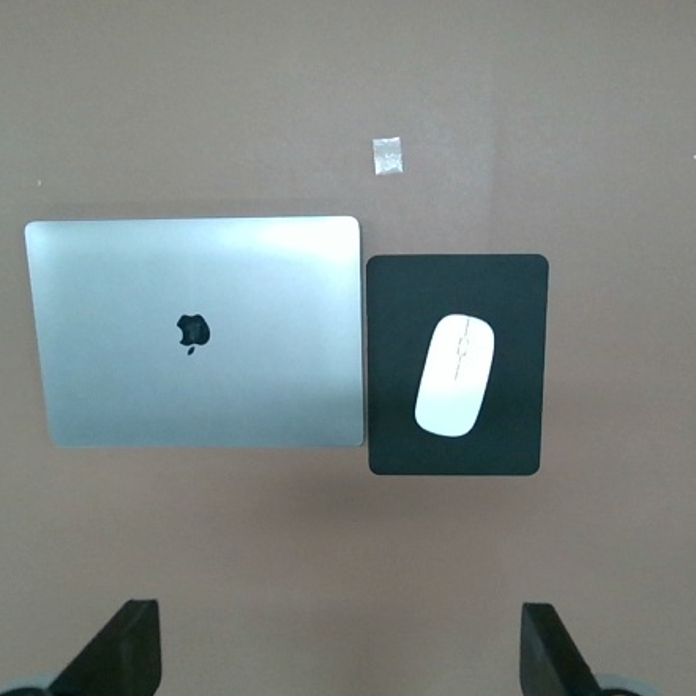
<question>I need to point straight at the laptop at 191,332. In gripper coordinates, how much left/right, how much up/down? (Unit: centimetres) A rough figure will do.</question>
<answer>16 left and 8 up</answer>
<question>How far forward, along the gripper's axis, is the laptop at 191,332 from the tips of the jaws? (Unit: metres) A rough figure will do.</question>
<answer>0.40</answer>
